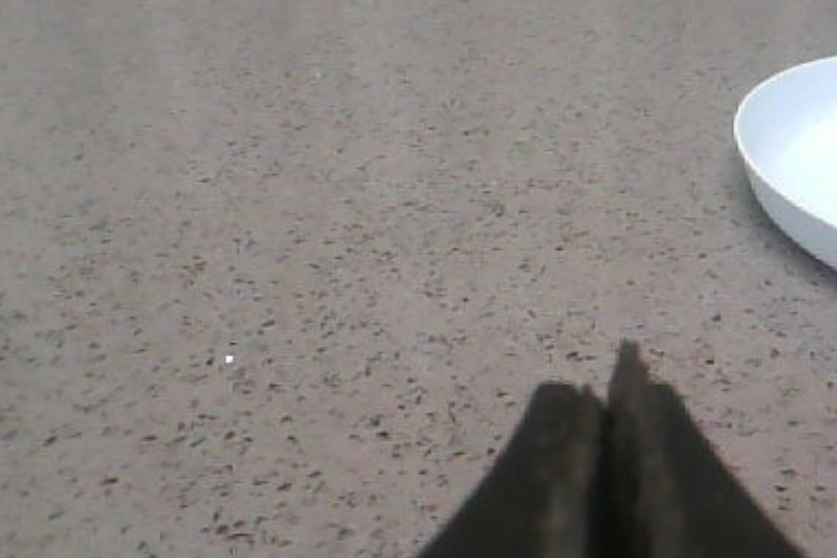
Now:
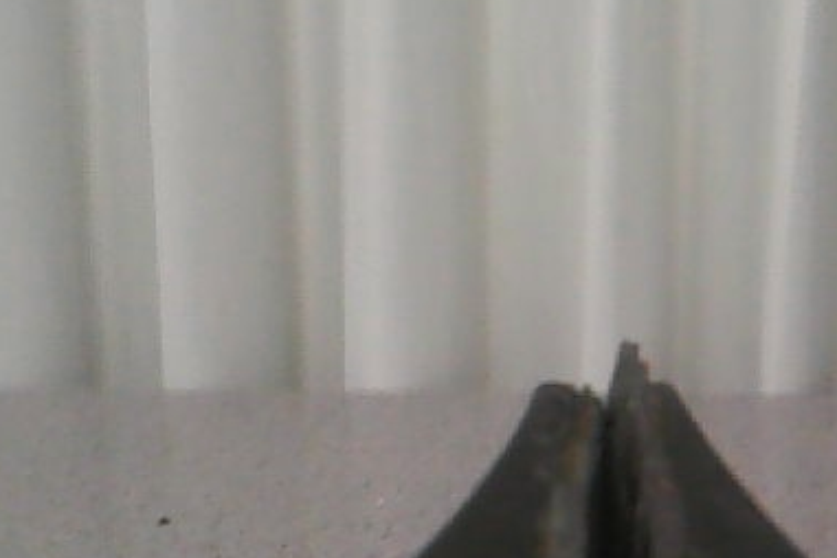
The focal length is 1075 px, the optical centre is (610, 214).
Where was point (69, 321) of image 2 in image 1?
out of view
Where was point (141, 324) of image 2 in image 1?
out of view
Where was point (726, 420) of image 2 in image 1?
out of view
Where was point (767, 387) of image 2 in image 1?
out of view
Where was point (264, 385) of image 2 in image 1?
out of view
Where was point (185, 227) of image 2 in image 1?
out of view
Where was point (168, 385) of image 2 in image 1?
out of view
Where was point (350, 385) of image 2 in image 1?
out of view
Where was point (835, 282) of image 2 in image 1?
out of view
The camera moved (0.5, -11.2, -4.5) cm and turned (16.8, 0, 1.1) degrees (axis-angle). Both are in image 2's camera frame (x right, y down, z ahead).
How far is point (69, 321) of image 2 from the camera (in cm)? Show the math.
In image 1: out of view, so can't triangulate
Depth by eye ≈ 80.9 cm
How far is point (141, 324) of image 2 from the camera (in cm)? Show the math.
In image 1: out of view, so can't triangulate
Depth by eye ≈ 80.5 cm
